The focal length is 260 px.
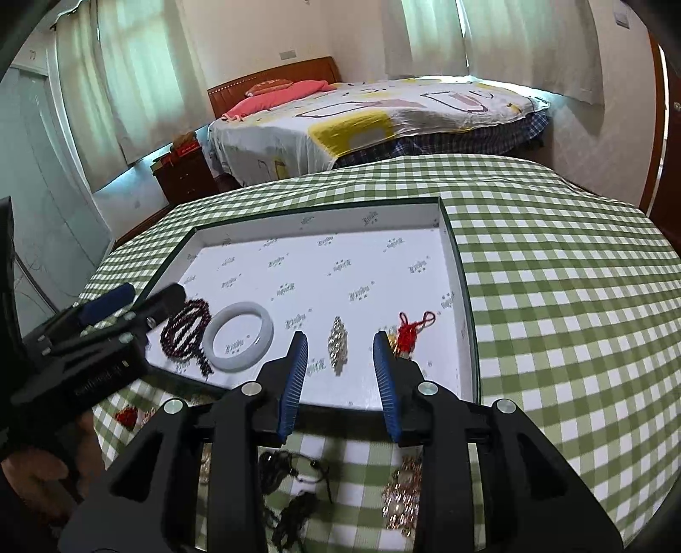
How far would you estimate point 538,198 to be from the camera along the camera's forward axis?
278 mm

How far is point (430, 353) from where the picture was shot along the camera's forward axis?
17.2cm

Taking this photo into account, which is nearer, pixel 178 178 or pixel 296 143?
pixel 296 143

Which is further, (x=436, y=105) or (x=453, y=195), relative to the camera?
(x=436, y=105)

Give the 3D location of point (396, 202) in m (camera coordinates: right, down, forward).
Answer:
(0.059, -0.076, 0.265)

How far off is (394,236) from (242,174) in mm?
1250

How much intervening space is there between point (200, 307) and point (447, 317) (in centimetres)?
23.8

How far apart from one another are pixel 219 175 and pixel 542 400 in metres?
2.582

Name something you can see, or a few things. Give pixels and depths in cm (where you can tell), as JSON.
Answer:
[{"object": "charm", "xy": [411, 326], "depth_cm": 18.2}, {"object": "brooch", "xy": [337, 340], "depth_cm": 19.3}, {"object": "thin black cord", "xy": [290, 468]}]

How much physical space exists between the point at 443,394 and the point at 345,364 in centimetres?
11.5

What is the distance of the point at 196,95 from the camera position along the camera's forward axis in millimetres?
1647

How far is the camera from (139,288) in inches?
12.74

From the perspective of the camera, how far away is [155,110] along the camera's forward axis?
5.008 ft

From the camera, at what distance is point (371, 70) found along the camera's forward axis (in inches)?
74.30

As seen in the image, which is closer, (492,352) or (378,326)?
(492,352)

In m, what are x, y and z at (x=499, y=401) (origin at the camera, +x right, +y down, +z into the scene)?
(0.051, 0.041, 0.065)

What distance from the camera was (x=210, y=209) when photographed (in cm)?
45.4

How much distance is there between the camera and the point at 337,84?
81.01 inches
